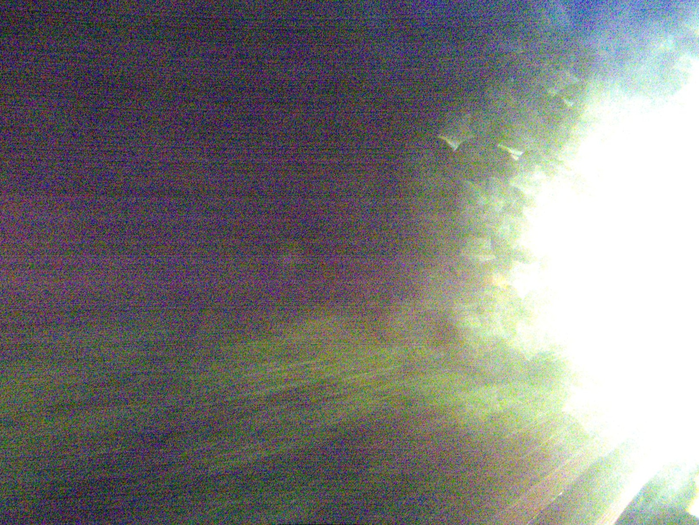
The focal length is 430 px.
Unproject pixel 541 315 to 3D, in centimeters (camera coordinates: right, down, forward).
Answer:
(356, 95, 837)

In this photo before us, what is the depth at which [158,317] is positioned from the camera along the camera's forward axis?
148 inches

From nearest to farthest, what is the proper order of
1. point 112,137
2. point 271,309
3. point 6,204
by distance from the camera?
point 6,204, point 271,309, point 112,137

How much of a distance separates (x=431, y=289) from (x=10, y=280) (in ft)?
17.8

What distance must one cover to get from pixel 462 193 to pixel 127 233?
762 cm

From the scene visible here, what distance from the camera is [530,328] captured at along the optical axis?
7603 mm

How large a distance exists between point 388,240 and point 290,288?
2.75 m

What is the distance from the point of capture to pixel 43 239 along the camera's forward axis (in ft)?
11.4

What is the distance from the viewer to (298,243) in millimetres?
5700

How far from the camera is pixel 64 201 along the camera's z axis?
396cm

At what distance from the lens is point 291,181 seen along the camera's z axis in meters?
7.21

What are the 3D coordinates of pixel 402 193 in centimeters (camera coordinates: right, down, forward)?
(109, -139, 914)

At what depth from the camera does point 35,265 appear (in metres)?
3.32

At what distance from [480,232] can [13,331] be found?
8.12m

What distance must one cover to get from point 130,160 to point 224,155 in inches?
59.1

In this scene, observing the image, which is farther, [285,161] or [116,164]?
[285,161]

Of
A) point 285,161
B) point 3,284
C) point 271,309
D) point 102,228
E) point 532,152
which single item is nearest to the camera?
point 3,284

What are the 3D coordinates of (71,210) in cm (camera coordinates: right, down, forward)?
(-256, -46, 384)

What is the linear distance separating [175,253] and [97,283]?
89 centimetres

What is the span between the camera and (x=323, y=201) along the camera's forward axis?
293 inches

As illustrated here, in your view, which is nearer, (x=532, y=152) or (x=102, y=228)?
(x=102, y=228)

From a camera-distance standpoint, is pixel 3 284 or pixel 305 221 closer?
pixel 3 284

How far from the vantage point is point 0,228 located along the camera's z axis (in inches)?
128
